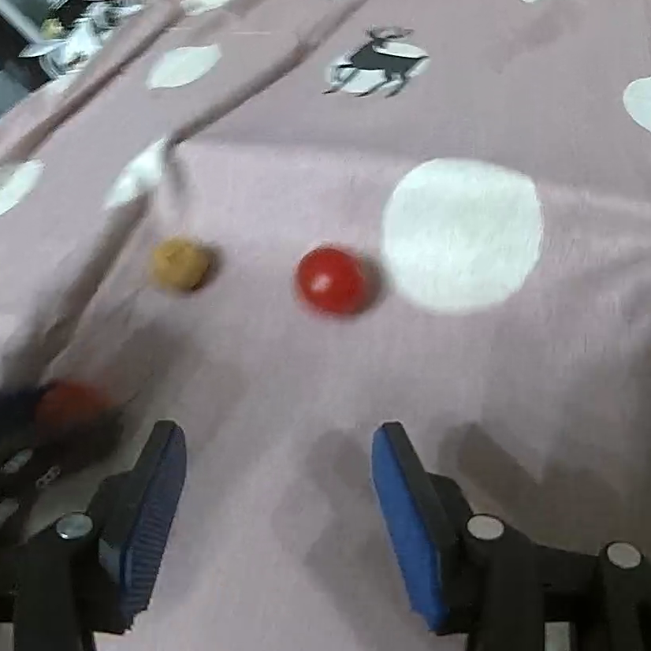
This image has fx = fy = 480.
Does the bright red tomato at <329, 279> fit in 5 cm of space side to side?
yep
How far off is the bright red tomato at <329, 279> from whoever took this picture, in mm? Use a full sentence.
The bright red tomato at <329, 279> appears at a camera distance of 187 mm.
